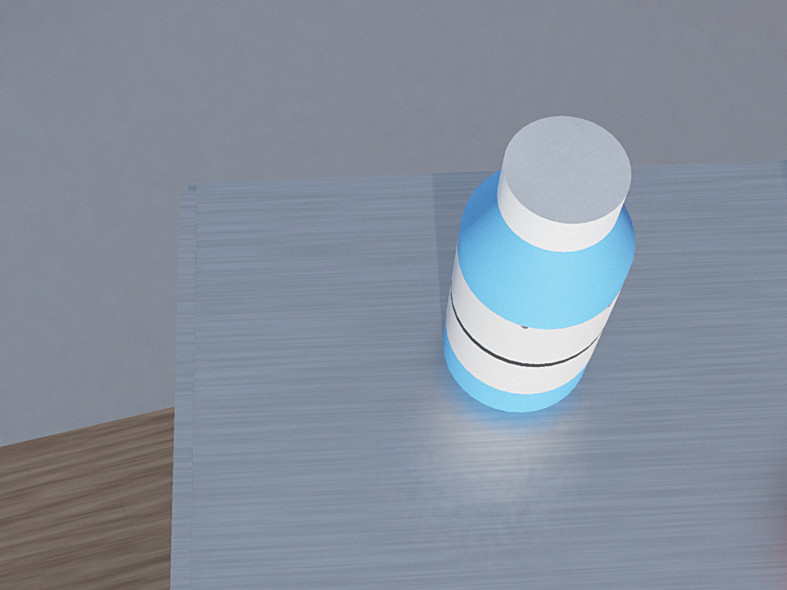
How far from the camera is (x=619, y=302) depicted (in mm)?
364

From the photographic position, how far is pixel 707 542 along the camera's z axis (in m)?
0.330

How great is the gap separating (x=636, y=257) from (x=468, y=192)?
5.9 cm

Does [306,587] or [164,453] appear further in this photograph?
[164,453]

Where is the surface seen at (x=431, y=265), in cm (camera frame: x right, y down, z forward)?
(1.2, -0.9, 36.8)

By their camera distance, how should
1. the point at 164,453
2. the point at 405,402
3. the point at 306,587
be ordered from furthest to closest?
the point at 164,453 > the point at 405,402 > the point at 306,587

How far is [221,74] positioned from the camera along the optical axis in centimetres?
176.1

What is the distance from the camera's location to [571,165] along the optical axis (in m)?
0.269

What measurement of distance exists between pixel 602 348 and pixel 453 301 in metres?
0.063

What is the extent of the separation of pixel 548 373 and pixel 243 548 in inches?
3.92

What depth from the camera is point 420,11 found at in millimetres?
1827

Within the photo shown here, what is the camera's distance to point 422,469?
0.337 m

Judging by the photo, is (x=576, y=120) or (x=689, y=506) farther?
(x=689, y=506)

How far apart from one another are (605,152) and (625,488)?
0.113 m

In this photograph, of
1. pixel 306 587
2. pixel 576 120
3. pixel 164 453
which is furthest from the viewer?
pixel 164 453

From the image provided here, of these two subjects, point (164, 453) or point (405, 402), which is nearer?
point (405, 402)

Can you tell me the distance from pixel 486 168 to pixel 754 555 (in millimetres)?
1393

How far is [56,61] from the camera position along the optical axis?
1763mm

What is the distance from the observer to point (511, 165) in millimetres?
268

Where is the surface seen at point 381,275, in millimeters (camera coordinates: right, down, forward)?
(-4, -6, 366)

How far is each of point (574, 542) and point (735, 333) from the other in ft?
0.286

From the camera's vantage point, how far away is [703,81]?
178.0 cm

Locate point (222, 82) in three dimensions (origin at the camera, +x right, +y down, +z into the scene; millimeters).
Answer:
(-261, -325, 1754)
